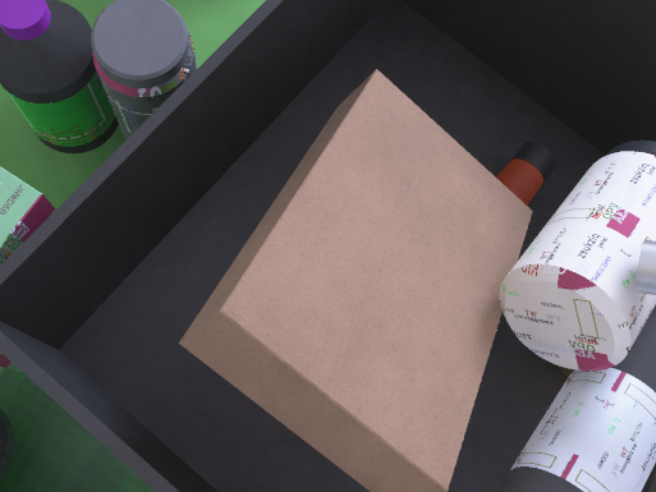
As the crow flies, the jar at (599,256) to the point at (312,208) is 0.15 meters.
Comparing how far the box at (371,295) and the bottle at (49,69) are from the camera, the nearer is the box.
The z-distance from the camera to the jar at (599,256) is 0.39 meters.
In camera coordinates, the point at (113,398) has a depth of 0.54 meters.
The point at (406,260) lies at roughly 0.41 meters from the camera.
As for the point at (312,208) and the point at (487,423), the farther away is the point at (487,423).
The distance between the camera and the point at (512,179) comes out to 0.56 meters.
In this image, the depth of the point at (142,378) is roughly 0.54 meters.
